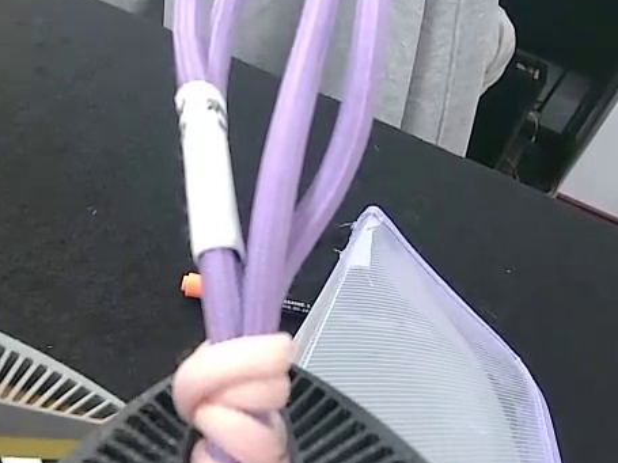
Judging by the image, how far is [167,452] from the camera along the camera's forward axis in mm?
98

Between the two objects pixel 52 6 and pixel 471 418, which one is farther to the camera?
pixel 52 6

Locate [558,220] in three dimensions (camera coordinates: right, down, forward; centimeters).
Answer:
(16.6, -0.7, 41.8)

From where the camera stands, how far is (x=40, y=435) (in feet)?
0.463

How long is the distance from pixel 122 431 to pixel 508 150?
67.76 inches

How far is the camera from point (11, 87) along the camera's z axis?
1.291 ft

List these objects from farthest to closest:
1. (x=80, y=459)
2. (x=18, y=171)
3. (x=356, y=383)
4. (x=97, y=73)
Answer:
(x=97, y=73) → (x=18, y=171) → (x=356, y=383) → (x=80, y=459)

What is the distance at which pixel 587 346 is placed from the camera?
0.338m

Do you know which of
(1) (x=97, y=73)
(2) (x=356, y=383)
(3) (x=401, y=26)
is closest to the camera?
(2) (x=356, y=383)

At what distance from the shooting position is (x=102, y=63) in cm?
43.7

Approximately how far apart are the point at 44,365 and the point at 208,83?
0.250ft

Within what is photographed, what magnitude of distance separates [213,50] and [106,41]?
1.240 ft

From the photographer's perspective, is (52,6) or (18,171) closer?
(18,171)

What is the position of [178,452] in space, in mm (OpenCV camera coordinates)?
(-21, 36, 97)

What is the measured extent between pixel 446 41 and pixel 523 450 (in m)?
0.446

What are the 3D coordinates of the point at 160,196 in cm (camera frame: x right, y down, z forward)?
(-8.4, -2.0, 34.9)

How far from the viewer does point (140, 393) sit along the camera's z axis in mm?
256

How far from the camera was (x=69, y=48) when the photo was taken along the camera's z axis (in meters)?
0.442

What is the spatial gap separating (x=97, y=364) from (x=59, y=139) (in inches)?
6.47

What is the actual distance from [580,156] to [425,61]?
1182 millimetres

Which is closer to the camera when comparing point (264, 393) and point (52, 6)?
point (264, 393)

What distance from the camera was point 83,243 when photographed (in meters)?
0.310

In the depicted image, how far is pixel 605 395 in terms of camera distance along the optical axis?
0.315 meters
